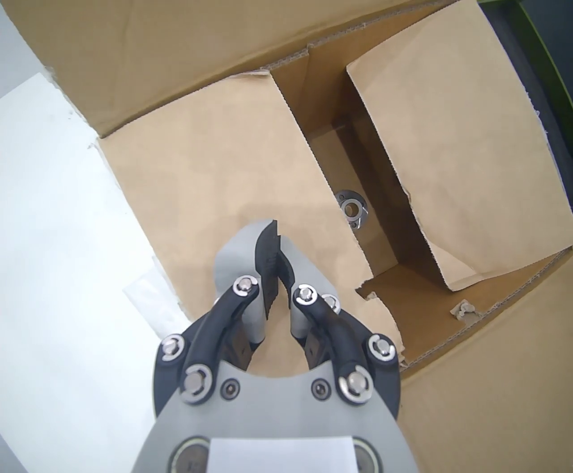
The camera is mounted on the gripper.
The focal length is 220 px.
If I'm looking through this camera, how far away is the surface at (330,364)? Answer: About 0.064 m from the camera.
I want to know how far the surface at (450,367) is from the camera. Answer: Roughly 0.136 m from the viewpoint.
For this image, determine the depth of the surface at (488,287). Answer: Depth: 0.175 m.
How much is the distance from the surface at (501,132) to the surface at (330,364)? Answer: 0.227 m or so.
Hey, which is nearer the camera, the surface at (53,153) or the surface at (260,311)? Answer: That's the surface at (260,311).
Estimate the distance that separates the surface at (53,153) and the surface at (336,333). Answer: My estimate is 0.412 m.
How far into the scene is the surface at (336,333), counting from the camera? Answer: 0.074 m from the camera.
